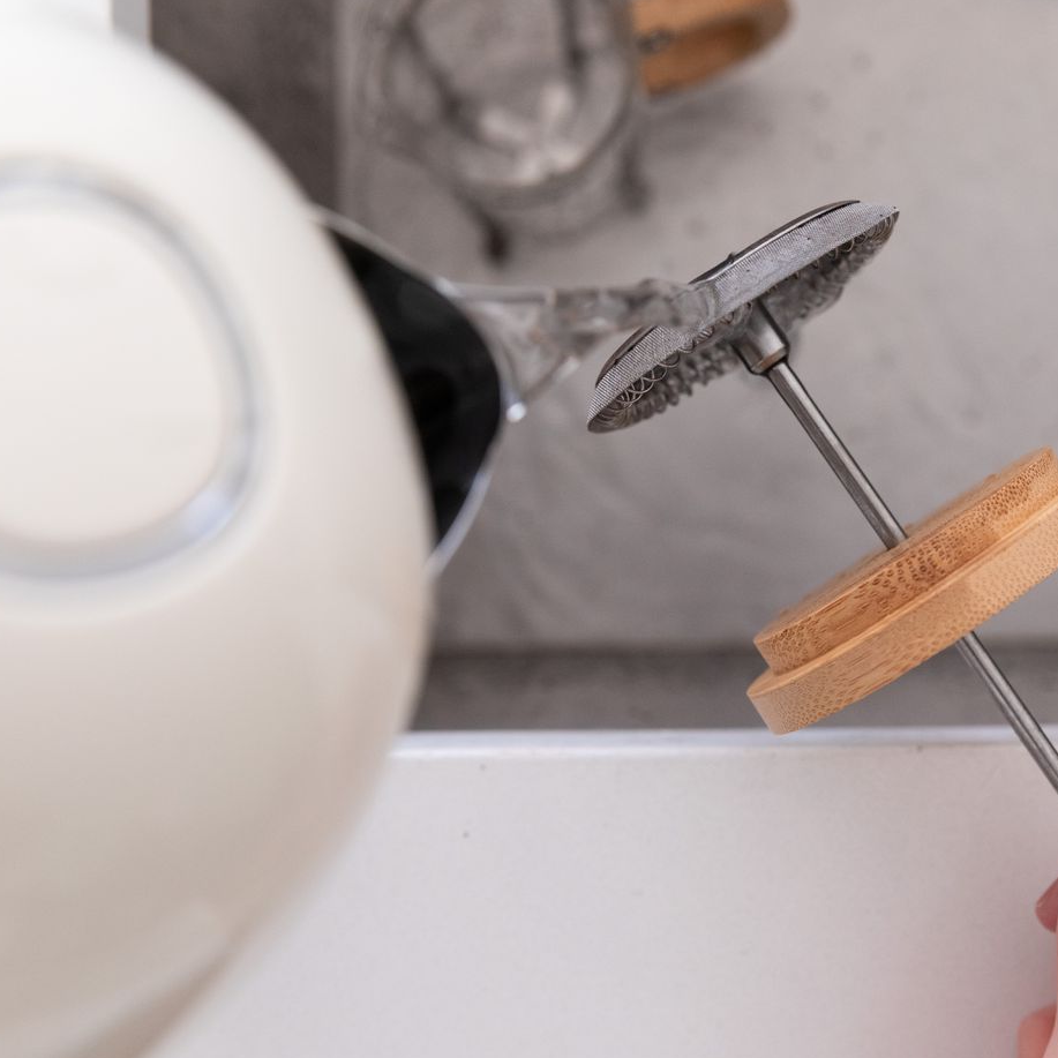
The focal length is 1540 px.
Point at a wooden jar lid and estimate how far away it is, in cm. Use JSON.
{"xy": [928, 588], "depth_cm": 34.1}
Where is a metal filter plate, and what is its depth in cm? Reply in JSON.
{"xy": [734, 286], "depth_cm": 33.6}
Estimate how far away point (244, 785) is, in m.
0.224
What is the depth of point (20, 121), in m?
0.220
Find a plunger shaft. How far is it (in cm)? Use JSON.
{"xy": [892, 533], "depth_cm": 37.7}
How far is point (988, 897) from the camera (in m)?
0.412
